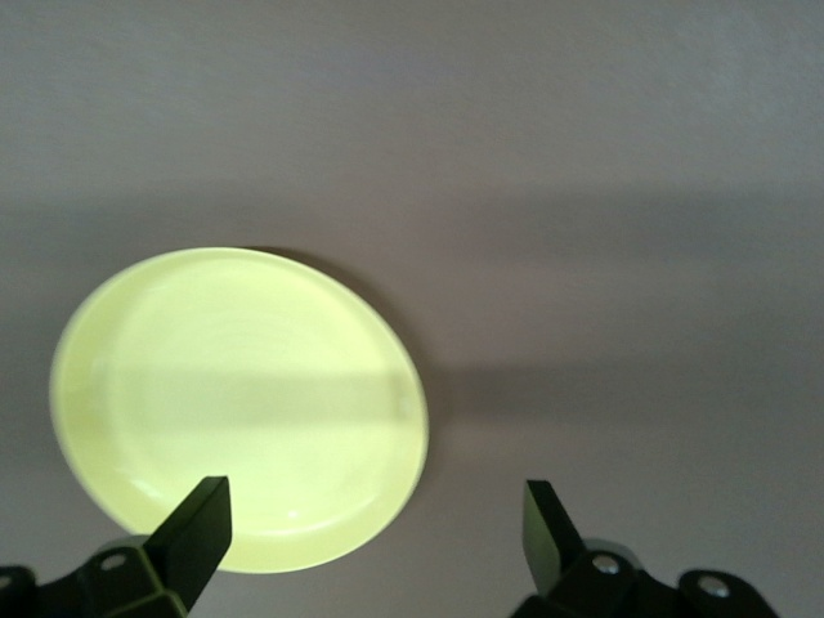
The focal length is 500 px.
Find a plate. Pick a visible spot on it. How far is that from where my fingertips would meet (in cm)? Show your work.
Where the fingertips would meet: pixel (382, 492), depth ≈ 16.4 cm
Plate: pixel (238, 407), depth ≈ 26.0 cm
Ahead = object depth - fingertip depth = 26.0 - 16.4 = 9.6 cm
Right of the fingertips ≈ -8.2 cm
Down from the fingertips ≈ -0.9 cm
Distance = √(ahead² + right² + down²) = √(9.6² + (-8.2)² + (-0.9)²) = 12.7 cm
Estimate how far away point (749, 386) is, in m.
0.26
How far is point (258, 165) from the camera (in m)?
0.23
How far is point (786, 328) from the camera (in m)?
0.25
